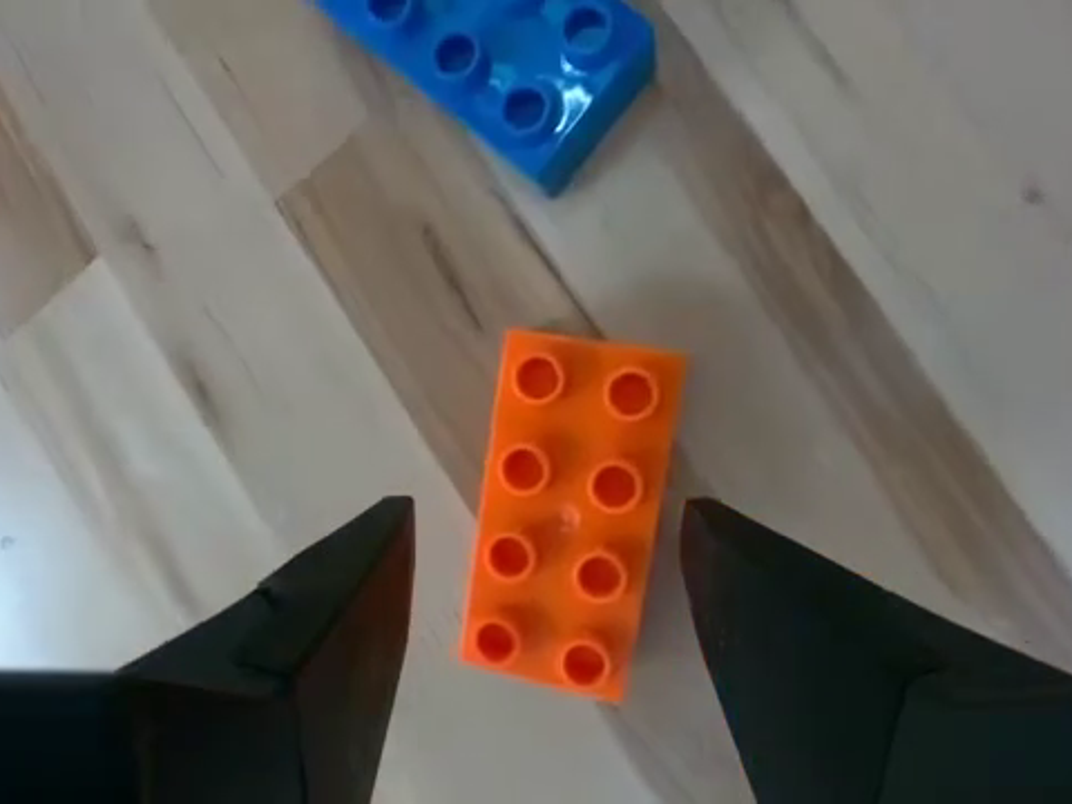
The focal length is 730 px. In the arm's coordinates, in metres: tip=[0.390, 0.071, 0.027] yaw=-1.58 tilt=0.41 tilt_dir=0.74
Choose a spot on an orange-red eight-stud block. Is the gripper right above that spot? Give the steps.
Orange-red eight-stud block: at (572, 519)
Going straight down, the gripper lands at: (579, 516)
Gap right in the picture ≈ -0.001 m
Gap up in the picture ≈ 0.000 m
Picture right, in the arm's axes = (cos(yaw), sin(yaw)) = (cos(-1.58), sin(-1.58)) = (-0.009, -1.000)
Picture up, in the arm's axes = (-sin(yaw), cos(yaw)) = (1.000, -0.009)
Move = gap right · picture right + gap up · picture up = -0.001 · (-0.009, -1.000) + 0.000 · (1.000, -0.009) = (0.000, 0.001) m
Target = tip + move = (0.390, 0.071) + (0.000, 0.001) = (0.390, 0.072) m
Length of the move = √(0.000² + 0.001²) = 0.001 m
Lined up (within 0.02 m)? 0.001 < 0.02, so yes
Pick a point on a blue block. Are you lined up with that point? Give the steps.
Blue block: at (494, 52)
Going straight down, the gripper lands at: (579, 516)
Gap right in the picture ≈ -0.015 m
Gap up in the picture ≈ 0.081 m
Picture right, in the arm's axes = (cos(yaw), sin(yaw)) = (cos(-1.58), sin(-1.58)) = (-0.009, -1.000)
Picture up, in the arm's axes = (-sin(yaw), cos(yaw)) = (1.000, -0.009)
Move = gap right · picture right + gap up · picture up = -0.015 · (-0.009, -1.000) + 0.081 · (1.000, -0.009) = (0.081, 0.014) m
Target = tip + move = (0.390, 0.071) + (0.081, 0.014) = (0.471, 0.085) m
Length of the move = √(0.081² + 0.014²) = 0.082 m
Lined up (within 0.02 m)? 0.082 ≥ 0.02, so no
